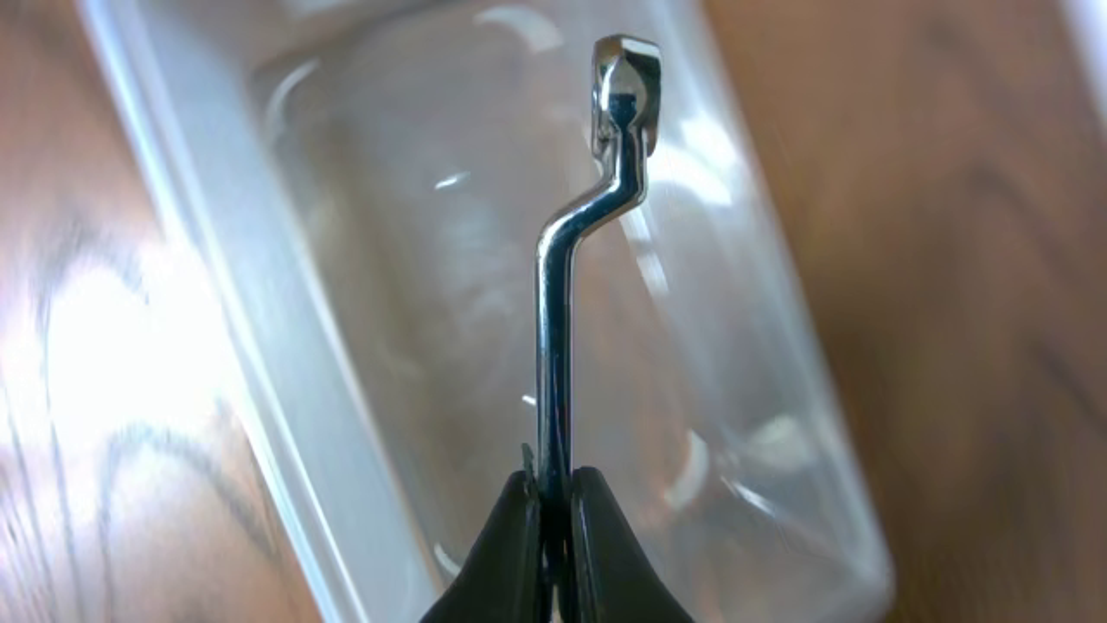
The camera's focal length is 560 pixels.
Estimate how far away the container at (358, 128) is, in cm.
28.5
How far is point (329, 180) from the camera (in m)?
0.27
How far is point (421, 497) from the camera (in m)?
0.28
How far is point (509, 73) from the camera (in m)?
0.29
